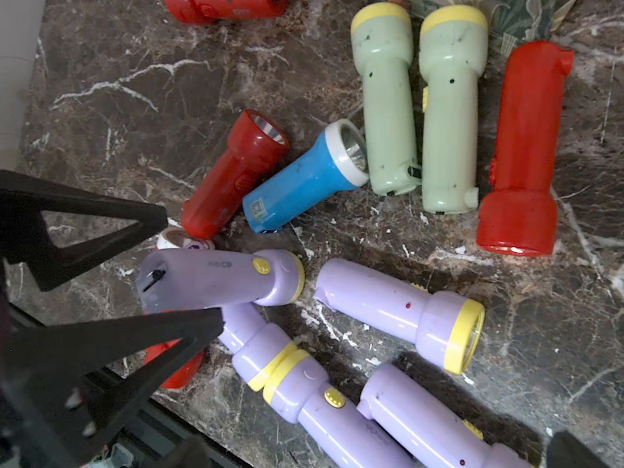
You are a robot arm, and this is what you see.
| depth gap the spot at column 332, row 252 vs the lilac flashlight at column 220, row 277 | 5 cm. |
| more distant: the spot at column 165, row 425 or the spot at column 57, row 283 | The spot at column 165, row 425. |
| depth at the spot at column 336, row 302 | 25 cm. |
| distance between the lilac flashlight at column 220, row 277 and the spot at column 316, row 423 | 12 cm. |
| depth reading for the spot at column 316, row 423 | 25 cm. |
